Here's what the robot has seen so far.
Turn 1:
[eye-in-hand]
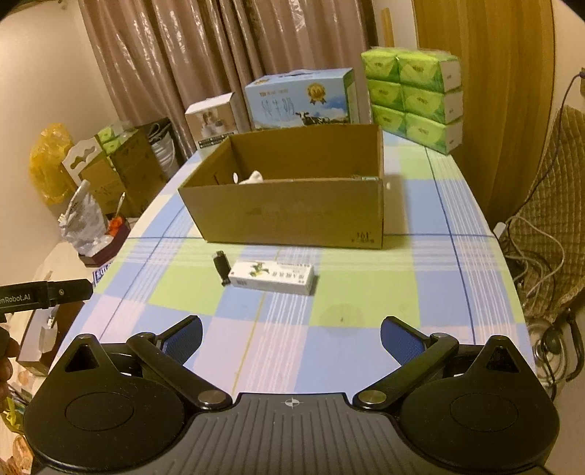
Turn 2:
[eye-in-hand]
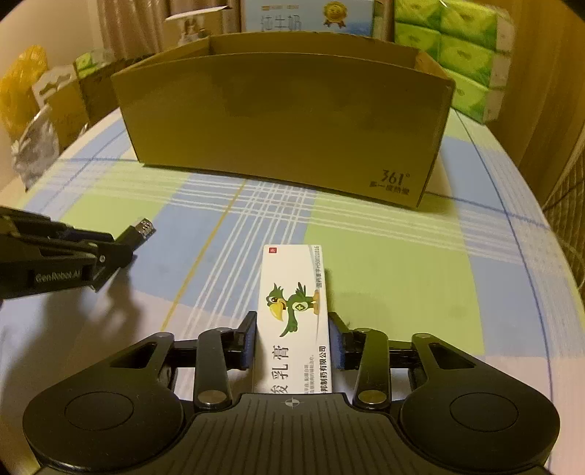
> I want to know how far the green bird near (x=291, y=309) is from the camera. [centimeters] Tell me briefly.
About 13.4 cm from the camera.
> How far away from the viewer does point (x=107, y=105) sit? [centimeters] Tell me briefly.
I'd estimate 92.0 cm.
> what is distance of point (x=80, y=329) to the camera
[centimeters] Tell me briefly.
It's 16.2 cm away.
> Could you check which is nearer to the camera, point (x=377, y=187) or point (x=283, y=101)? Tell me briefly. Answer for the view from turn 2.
Point (x=283, y=101) is closer.
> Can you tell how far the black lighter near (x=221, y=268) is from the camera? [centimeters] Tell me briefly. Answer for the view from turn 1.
That's 45.8 cm.
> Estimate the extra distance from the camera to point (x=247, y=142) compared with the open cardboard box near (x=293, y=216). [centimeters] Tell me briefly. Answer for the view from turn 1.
My estimate is 15.5 cm.
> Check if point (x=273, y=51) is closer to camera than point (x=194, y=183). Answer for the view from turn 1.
no
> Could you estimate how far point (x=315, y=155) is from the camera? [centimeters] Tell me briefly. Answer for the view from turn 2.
Point (x=315, y=155) sits about 23.1 cm away.
